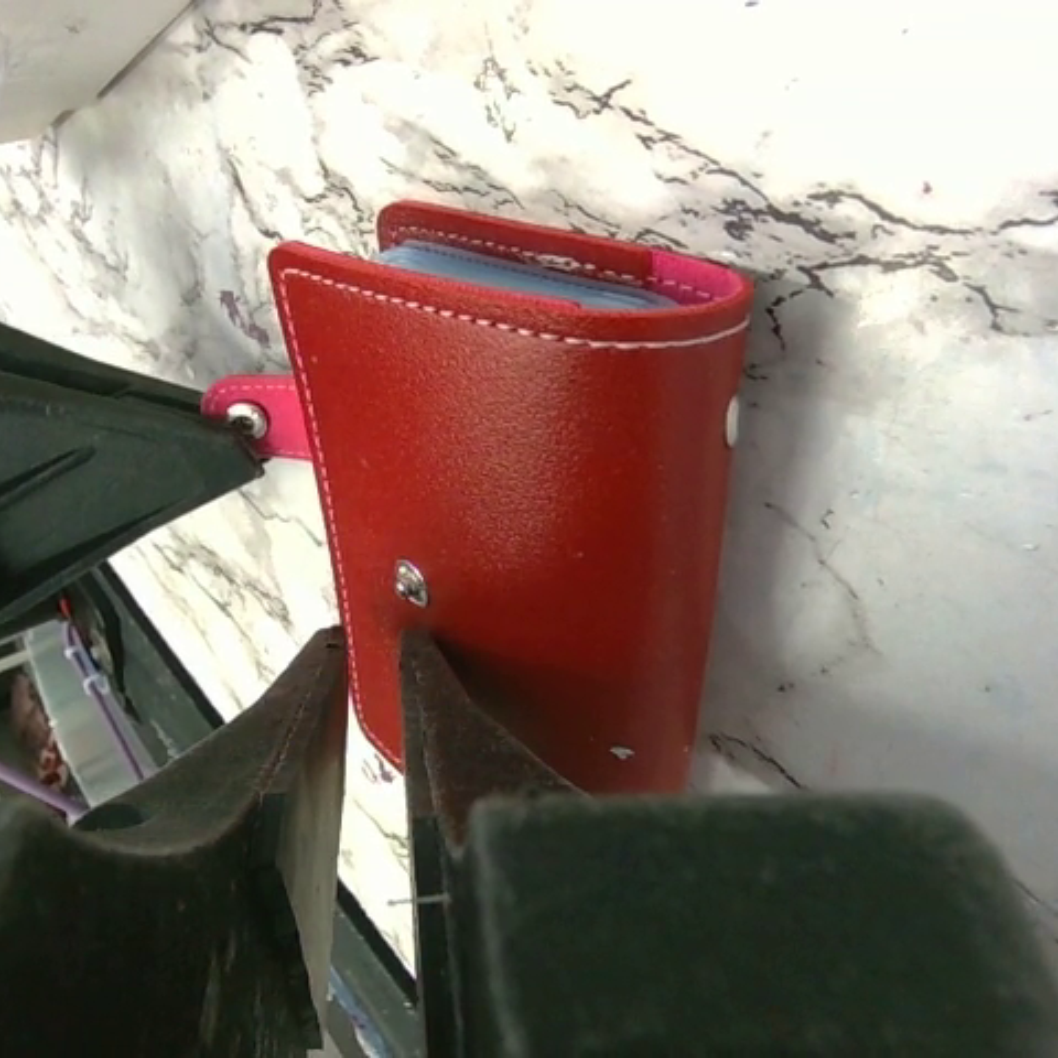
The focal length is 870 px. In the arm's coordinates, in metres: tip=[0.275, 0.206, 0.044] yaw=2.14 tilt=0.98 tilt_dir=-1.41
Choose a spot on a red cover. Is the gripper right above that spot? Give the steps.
Red cover: at (525, 446)
Where the gripper would land: (512, 584)
Error right in the picture ≈ 0.030 m
Error up in the picture ≈ 0.046 m
Picture right, in the arm's axes = (cos(yaw), sin(yaw)) = (cos(2.14), sin(2.14)) = (-0.539, 0.842)
Picture up, in the arm's axes = (-sin(yaw), cos(yaw)) = (-0.842, -0.539)
Move = error right × picture right + error up × picture up = 0.030 × (-0.539, 0.842) + 0.046 × (-0.842, -0.539) = (-0.055, 0.000) m
Goal = tip + move = (0.275, 0.206) + (-0.055, 0.000) = (0.220, 0.206) m
Distance to move = √((-0.055)² + 0.000²) = 0.055 m
Lined up (within 0.02 m)? 0.055 ≥ 0.02, so no
